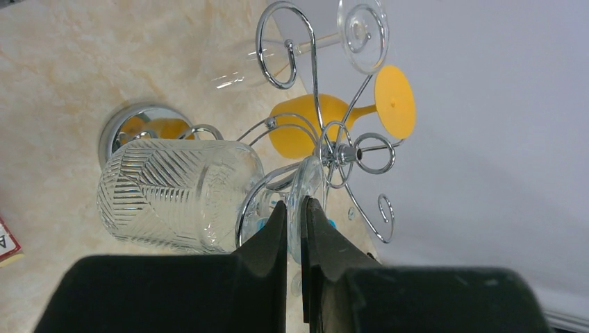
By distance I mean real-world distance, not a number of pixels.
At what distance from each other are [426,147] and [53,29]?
2.261 feet

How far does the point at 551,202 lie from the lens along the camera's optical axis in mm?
633

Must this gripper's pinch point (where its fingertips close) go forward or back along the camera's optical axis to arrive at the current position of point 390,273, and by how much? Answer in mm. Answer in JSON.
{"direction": "back", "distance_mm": 108}

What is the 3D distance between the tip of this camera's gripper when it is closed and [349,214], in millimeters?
810

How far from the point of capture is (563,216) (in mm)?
640

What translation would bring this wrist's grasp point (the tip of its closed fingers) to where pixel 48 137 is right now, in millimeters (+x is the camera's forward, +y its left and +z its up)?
(205, 299, 54)

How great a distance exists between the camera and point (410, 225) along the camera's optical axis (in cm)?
91.3

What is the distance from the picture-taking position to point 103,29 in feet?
1.294

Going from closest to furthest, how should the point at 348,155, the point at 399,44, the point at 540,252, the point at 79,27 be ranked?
the point at 348,155 → the point at 79,27 → the point at 399,44 → the point at 540,252

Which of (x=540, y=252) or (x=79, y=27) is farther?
(x=540, y=252)

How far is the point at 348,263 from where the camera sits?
7.5 centimetres

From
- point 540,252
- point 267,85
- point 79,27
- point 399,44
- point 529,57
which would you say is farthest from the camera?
point 540,252

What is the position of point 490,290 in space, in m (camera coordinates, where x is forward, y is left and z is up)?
(0.032, -0.021, -0.013)

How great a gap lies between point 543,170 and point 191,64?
69.8 centimetres

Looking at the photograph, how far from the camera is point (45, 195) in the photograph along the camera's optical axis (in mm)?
353

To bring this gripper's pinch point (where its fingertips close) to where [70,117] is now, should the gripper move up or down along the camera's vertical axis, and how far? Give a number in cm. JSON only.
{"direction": "up", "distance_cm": 8.0}

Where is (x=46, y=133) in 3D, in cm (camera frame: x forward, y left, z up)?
(35.3, 30.0, 3.9)

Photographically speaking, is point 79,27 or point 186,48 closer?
point 79,27

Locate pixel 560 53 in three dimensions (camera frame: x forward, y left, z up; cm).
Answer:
(45.3, -39.9, 17.2)

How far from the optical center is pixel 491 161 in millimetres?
636

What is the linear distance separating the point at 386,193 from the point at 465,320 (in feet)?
2.862

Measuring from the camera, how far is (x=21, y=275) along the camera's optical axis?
0.033 meters

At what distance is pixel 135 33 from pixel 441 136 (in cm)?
60.3

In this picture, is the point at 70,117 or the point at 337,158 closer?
the point at 337,158

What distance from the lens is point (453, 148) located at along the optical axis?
65.8 cm

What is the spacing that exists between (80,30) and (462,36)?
0.568m

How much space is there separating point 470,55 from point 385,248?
2.399 ft
